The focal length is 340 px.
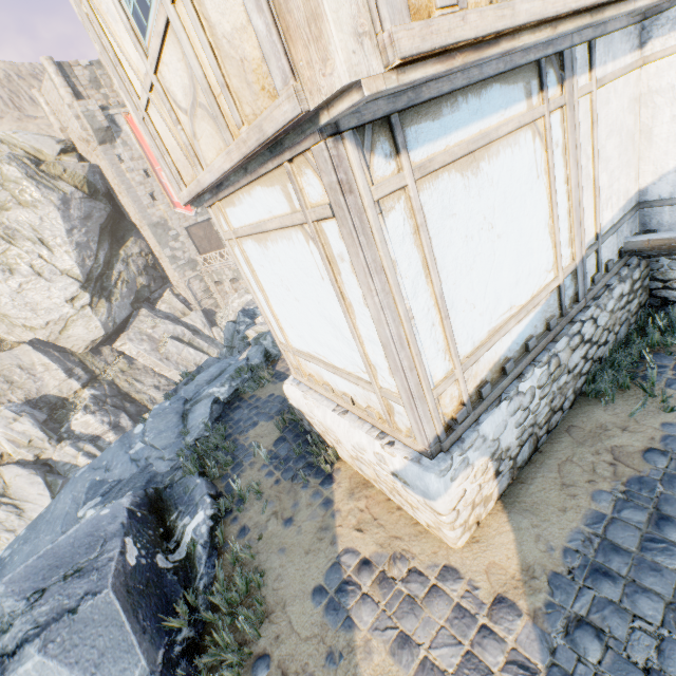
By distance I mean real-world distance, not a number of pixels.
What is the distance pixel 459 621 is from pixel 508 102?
4586 millimetres

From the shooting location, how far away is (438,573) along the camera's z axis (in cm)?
334

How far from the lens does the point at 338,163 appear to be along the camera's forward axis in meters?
2.16

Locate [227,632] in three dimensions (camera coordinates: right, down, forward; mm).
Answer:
(-1102, 2937, 3375)

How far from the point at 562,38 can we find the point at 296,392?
5097 millimetres

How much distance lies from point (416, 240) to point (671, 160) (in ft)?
14.9

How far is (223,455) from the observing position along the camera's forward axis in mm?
5863

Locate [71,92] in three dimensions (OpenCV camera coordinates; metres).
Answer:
(-23.02, -21.20, 29.17)

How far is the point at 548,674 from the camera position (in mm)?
2514

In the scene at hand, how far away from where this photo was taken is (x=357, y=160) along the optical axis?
2.20 meters

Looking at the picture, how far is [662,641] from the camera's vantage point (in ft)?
8.04

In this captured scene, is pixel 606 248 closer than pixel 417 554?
No

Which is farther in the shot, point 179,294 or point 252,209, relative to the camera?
point 179,294

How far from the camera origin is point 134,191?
1134 inches

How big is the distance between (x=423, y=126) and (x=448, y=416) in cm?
251

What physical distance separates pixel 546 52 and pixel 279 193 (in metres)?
2.77

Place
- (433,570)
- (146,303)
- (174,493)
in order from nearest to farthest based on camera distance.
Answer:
(433,570)
(174,493)
(146,303)

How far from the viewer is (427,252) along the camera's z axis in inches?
106

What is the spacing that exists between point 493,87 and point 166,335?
1216 inches

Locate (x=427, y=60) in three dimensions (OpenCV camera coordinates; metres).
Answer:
(0.47, -1.45, 1.76)

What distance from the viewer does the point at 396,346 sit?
9.00 ft

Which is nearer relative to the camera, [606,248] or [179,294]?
[606,248]

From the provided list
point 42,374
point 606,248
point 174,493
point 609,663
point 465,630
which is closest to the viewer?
point 609,663
